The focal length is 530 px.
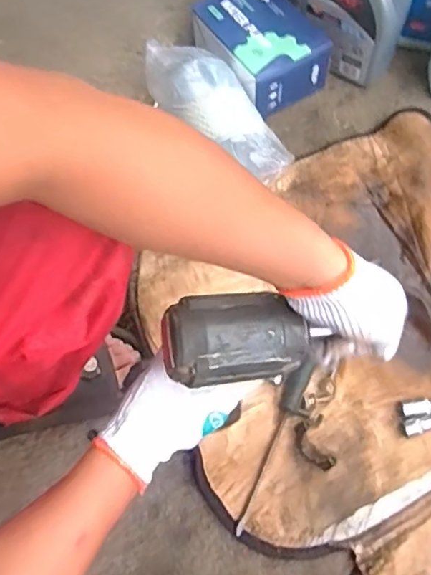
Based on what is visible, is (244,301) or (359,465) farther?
(359,465)

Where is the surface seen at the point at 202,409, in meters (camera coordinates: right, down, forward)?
(-0.010, 0.101, 0.488)

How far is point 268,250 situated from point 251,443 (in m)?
0.418

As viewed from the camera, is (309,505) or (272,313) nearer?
(272,313)

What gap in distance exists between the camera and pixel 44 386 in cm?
65.3

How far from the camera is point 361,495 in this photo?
70.4 cm

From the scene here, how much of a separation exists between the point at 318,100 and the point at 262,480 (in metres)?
0.628

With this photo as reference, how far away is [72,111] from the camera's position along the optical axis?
0.269m

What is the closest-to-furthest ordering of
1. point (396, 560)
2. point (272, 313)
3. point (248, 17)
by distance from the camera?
point (272, 313) < point (396, 560) < point (248, 17)

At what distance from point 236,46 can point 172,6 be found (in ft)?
0.814

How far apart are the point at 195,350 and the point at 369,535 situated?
41.7 cm

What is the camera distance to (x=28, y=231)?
1.225 feet

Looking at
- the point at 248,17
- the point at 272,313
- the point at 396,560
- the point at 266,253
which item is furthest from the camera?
the point at 248,17

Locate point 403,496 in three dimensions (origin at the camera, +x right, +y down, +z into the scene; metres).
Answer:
(0.233, 0.250, 0.701)

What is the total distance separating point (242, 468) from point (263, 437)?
0.044m

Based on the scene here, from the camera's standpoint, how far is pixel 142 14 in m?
0.967

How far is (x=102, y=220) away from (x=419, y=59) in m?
0.871

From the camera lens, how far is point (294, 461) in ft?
2.361

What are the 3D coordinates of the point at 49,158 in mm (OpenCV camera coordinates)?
(-81, -64, 260)

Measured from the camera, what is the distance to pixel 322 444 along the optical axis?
72.8 cm

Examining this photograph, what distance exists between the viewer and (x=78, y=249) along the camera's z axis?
396mm

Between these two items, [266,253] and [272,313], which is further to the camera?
[272,313]

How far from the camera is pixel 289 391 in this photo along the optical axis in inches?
29.28
